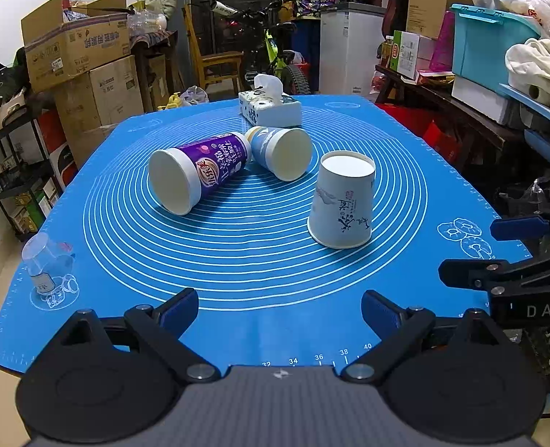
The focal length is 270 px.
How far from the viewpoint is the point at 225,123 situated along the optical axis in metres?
0.537

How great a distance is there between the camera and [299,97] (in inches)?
26.25

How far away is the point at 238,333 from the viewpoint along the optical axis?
0.201 meters

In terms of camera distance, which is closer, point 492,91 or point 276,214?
point 276,214

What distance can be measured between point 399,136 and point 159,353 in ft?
1.764

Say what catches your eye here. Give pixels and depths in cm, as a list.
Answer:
- purple cup (200, 172): 28.4 cm

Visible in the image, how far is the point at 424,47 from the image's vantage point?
2.658ft

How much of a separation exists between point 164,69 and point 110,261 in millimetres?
1775

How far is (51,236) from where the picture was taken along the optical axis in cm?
29.0

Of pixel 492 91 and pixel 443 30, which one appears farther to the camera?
pixel 443 30

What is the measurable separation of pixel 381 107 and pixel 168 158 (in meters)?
1.110

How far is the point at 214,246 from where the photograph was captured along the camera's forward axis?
273 mm

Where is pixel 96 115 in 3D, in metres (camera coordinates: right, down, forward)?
(-0.732, -0.441, 0.865)

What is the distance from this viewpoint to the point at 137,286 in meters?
0.235

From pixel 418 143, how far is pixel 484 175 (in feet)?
1.574

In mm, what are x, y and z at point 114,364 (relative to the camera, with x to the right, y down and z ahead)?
(-41, 36, 54)

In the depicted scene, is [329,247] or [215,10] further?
[215,10]

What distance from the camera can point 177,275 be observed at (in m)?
0.246
